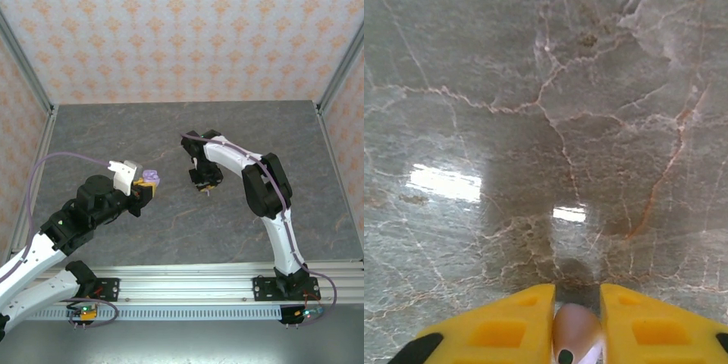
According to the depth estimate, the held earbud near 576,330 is 8.6 cm from the camera.
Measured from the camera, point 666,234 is 8.4 cm away.
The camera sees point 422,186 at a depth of 8.1 cm.
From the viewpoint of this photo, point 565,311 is 9.1 cm away.
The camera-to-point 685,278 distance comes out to 9.2 cm.
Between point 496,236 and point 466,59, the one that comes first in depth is point 466,59.
